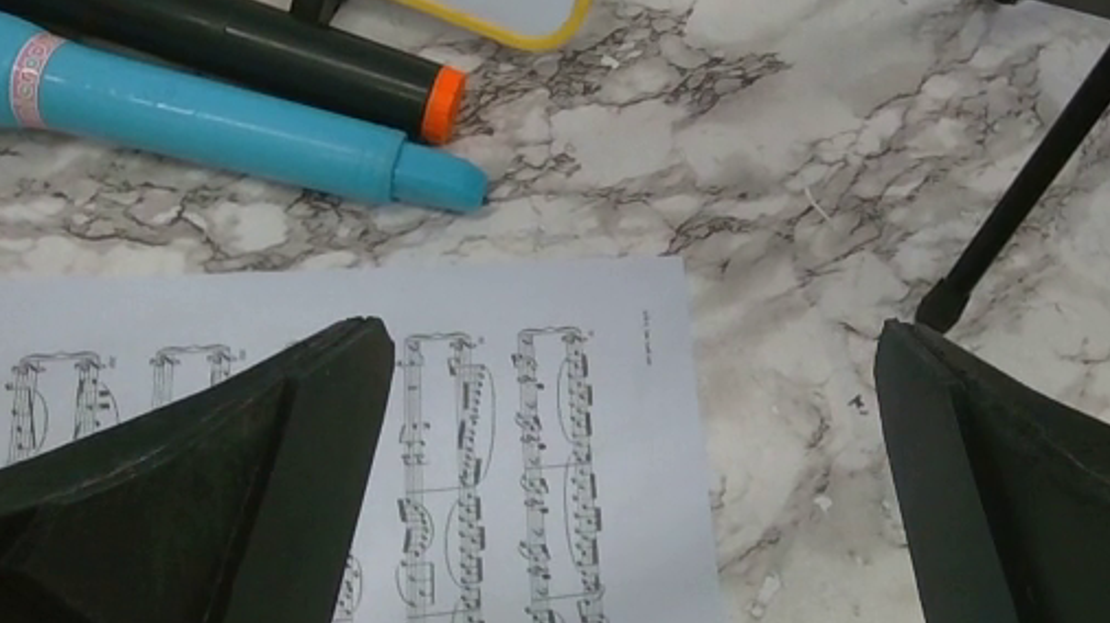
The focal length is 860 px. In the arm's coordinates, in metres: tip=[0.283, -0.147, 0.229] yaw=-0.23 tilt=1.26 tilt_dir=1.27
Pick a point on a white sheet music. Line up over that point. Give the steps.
White sheet music: at (527, 602)
Where the gripper would land: (537, 476)
Error right in the image ≈ 0.000 m
Error up in the image ≈ -0.046 m
Image right, in the arm's axes = (cos(yaw), sin(yaw)) = (cos(-0.23), sin(-0.23)) = (0.974, -0.228)
Image up, in the arm's axes = (-sin(yaw), cos(yaw)) = (0.228, 0.974)
Move = error right × image right + error up × image up = 0.000 × (0.974, -0.228) + (-0.046) × (0.228, 0.974) = (-0.010, -0.045) m
Target = tip + move = (0.283, -0.147) + (-0.010, -0.045) = (0.273, -0.192) m
Distance to move = √((-0.010)² + (-0.045)²) = 0.046 m
Already lined up (within 0.02 m)? 0.046 ≥ 0.02, so no
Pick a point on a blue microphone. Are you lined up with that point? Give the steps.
Blue microphone: at (27, 80)
Where the gripper would land: (537, 476)
Error right in the image ≈ -0.199 m
Error up in the image ≈ 0.133 m
Image right, in the arm's axes = (cos(yaw), sin(yaw)) = (cos(-0.23), sin(-0.23)) = (0.974, -0.228)
Image up, in the arm's axes = (-sin(yaw), cos(yaw)) = (0.228, 0.974)
Move = error right × image right + error up × image up = -0.199 × (0.974, -0.228) + 0.133 × (0.228, 0.974) = (-0.164, 0.175) m
Target = tip + move = (0.283, -0.147) + (-0.164, 0.175) = (0.119, 0.028) m
Distance to move = √((-0.164)² + 0.175²) = 0.240 m
Lined up (within 0.02 m)? 0.240 ≥ 0.02, so no
